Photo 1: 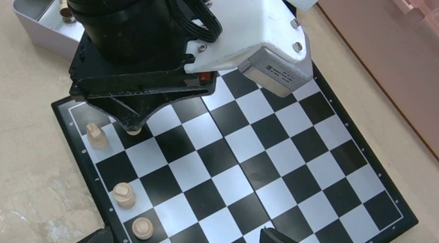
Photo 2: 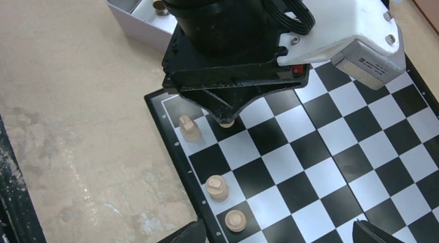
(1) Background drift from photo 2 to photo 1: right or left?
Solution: left
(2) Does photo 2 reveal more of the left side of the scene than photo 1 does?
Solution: yes
